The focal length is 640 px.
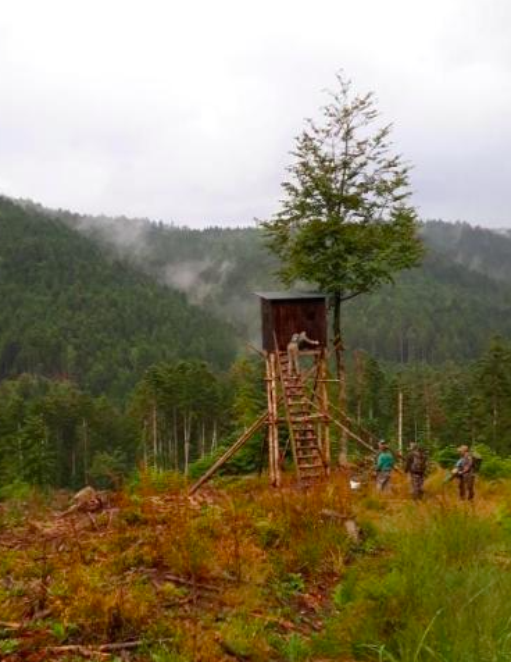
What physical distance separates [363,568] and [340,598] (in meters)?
0.88

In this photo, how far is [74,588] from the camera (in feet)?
20.1

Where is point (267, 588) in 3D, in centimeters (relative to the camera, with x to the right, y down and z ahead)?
(14, 290, 713)

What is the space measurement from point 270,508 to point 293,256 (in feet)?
36.3

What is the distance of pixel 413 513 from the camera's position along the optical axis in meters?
10.1

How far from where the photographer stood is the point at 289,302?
19.1 metres

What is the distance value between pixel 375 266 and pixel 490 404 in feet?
149

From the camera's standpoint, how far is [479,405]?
60.4 m

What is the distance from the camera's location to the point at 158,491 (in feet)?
40.5

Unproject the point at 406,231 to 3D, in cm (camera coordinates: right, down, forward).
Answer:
(465, -306, 1951)

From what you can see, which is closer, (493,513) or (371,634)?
(371,634)

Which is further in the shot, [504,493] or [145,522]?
[504,493]

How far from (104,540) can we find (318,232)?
515 inches

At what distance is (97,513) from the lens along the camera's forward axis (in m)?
10.4

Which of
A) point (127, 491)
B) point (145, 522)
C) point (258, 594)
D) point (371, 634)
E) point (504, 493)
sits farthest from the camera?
point (504, 493)

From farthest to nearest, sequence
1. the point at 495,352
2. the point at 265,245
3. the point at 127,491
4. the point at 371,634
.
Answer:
the point at 495,352, the point at 265,245, the point at 127,491, the point at 371,634

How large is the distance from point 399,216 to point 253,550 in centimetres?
1403

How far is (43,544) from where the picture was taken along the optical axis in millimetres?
7516

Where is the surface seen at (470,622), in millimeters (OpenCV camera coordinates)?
(1621, 2197, 4728)

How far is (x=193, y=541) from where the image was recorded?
7.61 meters

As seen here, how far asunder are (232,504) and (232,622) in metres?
4.28

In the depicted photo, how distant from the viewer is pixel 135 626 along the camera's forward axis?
5.59 meters

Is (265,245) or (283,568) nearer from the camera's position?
(283,568)
